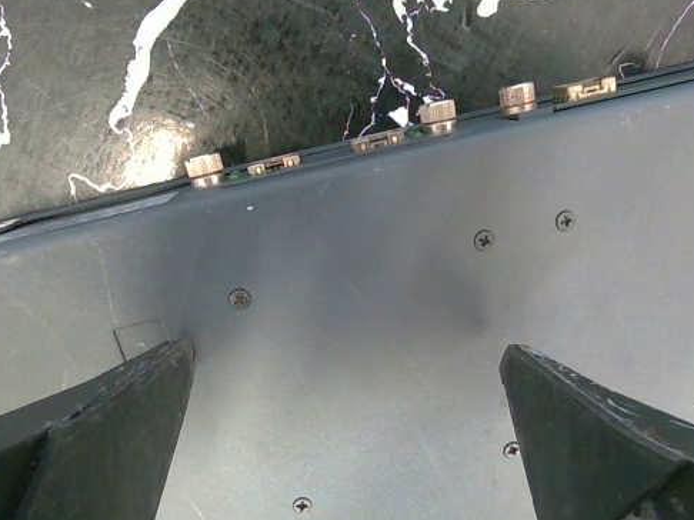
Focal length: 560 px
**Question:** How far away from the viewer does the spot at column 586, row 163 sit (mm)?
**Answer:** ~146 millimetres

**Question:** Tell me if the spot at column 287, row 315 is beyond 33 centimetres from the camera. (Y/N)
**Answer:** N

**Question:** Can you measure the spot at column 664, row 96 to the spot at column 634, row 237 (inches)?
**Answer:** ~1.5 inches

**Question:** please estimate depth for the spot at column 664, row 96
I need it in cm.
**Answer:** ~14.6 centimetres

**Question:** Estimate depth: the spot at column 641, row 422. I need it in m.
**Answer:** ~0.091 metres

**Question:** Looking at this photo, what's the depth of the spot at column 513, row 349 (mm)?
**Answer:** ~144 millimetres

